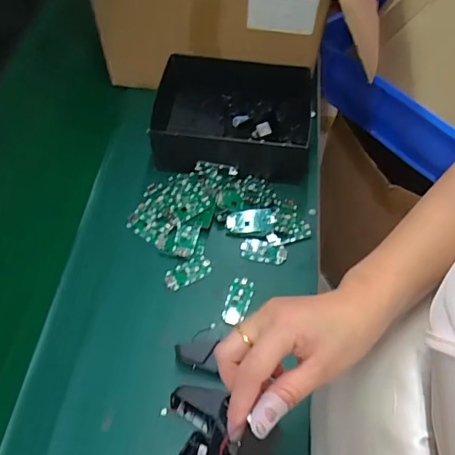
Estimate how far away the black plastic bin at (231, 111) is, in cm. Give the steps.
Opposite edges: (152, 109), (311, 126)
Real span ~ 25.8 cm
Span in pixels = sqrt((311 - 152)**2 + (126 - 109)**2) = 160 px
Focal length ~ 450 px
Depth = focal length * real span / span in pixels = 450 * 25.8 / 160 = 72.6 cm
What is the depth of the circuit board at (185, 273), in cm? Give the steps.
Opposite edges: (165, 284), (210, 262)
Real span ~ 6.9 cm
Span in pixels = sqrt((210 - 165)**2 + (284 - 262)**2) = 50 px
Depth = focal length * real span / span in pixels = 450 * 6.9 / 50 = 62.1 cm
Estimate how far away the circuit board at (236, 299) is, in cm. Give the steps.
Opposite edges: (245, 277), (230, 326)
Real span ~ 6.7 cm
Span in pixels = sqrt((245 - 230)**2 + (326 - 277)**2) = 51 px
Depth = focal length * real span / span in pixels = 450 * 6.7 / 51 = 59.1 cm
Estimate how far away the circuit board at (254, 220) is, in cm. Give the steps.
Opposite edges: (225, 223), (277, 221)
Real span ~ 7.5 cm
Span in pixels = sqrt((277 - 225)**2 + (223 - 221)**2) = 52 px
Depth = focal length * real span / span in pixels = 450 * 7.5 / 52 = 64.9 cm
